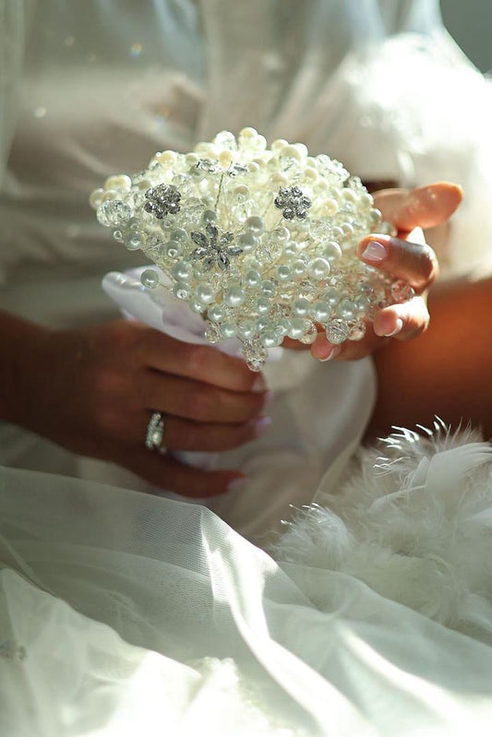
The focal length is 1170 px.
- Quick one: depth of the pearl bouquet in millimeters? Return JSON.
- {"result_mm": 629}
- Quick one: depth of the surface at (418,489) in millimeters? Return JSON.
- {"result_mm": 650}
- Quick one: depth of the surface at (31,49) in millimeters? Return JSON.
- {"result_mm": 787}
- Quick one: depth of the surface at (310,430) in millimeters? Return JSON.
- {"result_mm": 801}
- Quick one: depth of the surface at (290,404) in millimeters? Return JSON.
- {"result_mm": 810}
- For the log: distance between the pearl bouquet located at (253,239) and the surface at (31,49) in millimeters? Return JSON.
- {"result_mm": 262}
